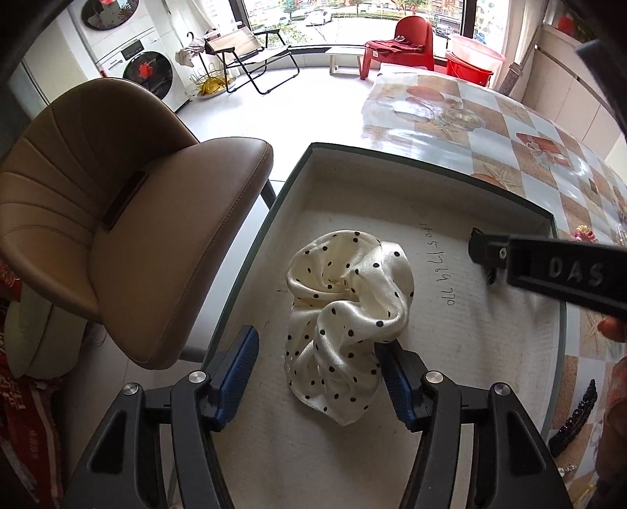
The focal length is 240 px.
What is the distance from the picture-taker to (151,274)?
0.33 metres

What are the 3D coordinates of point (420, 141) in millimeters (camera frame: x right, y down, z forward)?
(107, -130, 208)

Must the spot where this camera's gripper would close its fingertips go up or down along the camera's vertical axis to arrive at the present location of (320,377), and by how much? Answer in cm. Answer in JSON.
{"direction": "down", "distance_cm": 1.8}

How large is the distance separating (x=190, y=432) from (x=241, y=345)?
0.159 ft

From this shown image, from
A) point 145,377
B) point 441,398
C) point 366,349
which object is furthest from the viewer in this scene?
point 145,377

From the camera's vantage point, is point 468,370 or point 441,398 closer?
point 441,398

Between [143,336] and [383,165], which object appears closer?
[383,165]

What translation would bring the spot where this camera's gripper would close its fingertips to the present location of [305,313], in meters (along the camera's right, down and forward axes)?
(-0.005, -0.012, -0.013)

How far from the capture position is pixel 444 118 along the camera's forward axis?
22.2 centimetres

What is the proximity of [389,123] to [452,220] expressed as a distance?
14.0 cm

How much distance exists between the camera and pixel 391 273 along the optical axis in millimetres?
99

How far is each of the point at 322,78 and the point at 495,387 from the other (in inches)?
76.52

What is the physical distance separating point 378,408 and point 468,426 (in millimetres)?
65

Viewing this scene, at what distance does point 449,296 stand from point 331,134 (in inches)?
45.57

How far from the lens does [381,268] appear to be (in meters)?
0.10

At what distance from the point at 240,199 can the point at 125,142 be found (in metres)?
0.41

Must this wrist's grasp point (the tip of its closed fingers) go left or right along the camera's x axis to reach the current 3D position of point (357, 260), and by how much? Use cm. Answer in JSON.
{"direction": "right", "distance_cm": 2.0}

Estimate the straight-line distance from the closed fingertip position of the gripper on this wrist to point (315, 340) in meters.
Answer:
0.03

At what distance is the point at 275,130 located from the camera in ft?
3.75

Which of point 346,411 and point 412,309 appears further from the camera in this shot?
point 412,309

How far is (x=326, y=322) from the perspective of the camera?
10.3 centimetres

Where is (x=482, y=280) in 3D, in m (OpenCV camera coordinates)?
(0.118, 0.009, 0.142)

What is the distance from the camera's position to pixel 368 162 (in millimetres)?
166

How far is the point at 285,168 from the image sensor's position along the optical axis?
3.316ft

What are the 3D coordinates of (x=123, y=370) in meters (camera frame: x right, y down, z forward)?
(-0.822, 0.439, 0.717)

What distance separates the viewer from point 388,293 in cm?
9.4

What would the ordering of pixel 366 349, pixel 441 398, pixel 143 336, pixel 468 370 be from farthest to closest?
pixel 143 336 → pixel 468 370 → pixel 366 349 → pixel 441 398
